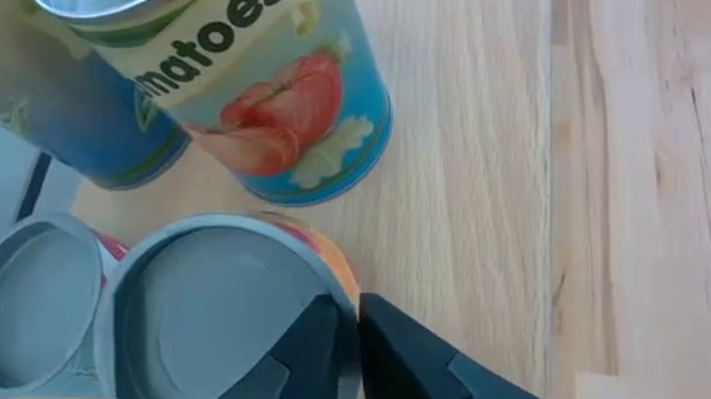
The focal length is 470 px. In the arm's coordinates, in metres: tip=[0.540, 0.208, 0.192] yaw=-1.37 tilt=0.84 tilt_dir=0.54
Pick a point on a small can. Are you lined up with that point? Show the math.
Small can: at (25, 340)
Where the gripper would land if lowered straight down: (346, 315)
Gap right in the picture: about -0.115 m
Gap up in the picture: about 0.005 m, after correcting for the viewing angle (in raw pixels, the point is below the landing spot)
Picture right, in the arm's axes = (cos(yaw), sin(yaw)) = (cos(-1.37), sin(-1.37)) = (0.199, -0.980)
Picture up, in the arm's axes = (-sin(yaw), cos(yaw)) = (0.980, 0.199)
Move = gap right * picture right + gap up * picture up = -0.115 * (0.199, -0.980) + 0.005 * (0.980, 0.199) = (-0.018, 0.114) m
Target = tip + move = (0.540, 0.208) + (-0.018, 0.114) = (0.522, 0.322) m
Distance to move = sqrt((-0.018)^2 + 0.114^2) = 0.115 m
Lined up (within 0.02 m)? 0.115 >= 0.02, so no
